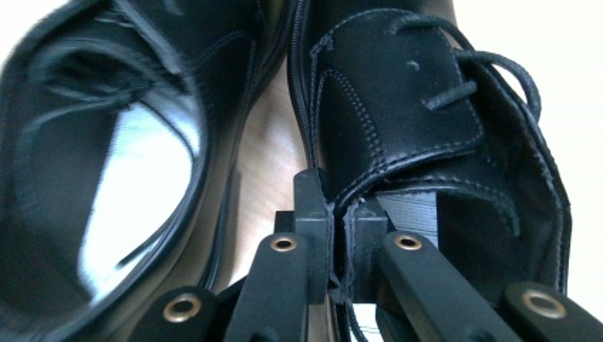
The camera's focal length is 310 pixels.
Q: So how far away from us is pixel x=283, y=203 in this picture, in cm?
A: 19
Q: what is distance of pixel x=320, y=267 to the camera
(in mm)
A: 77
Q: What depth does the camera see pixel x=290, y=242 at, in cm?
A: 7
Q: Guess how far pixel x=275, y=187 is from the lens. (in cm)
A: 19
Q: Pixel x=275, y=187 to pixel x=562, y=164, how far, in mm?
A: 182
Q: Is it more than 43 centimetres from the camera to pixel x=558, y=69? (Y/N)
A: N.
